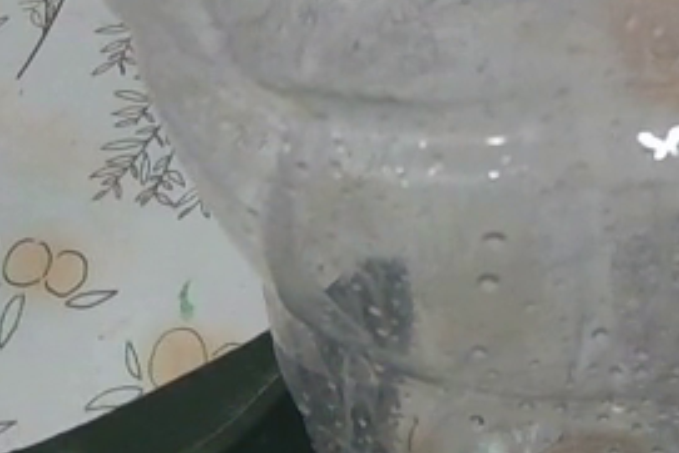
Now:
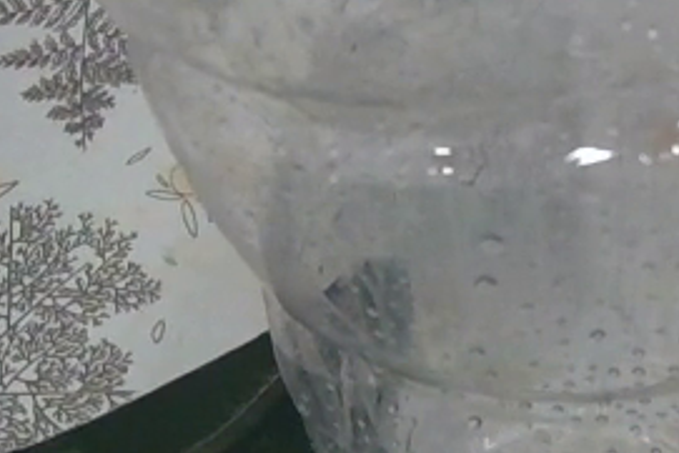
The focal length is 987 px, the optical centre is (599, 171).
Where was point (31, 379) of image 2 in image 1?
out of view
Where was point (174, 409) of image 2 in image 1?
on the gripper
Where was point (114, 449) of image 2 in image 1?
on the gripper
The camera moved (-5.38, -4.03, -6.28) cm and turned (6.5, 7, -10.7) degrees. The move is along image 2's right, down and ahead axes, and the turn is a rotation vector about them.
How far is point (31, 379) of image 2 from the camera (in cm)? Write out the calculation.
In image 1: out of view, so can't triangulate
Depth by eye ≈ 22.6 cm
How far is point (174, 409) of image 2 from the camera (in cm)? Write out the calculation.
In image 1: it moves with the camera, so can't triangulate
Depth by eye ≈ 9.0 cm
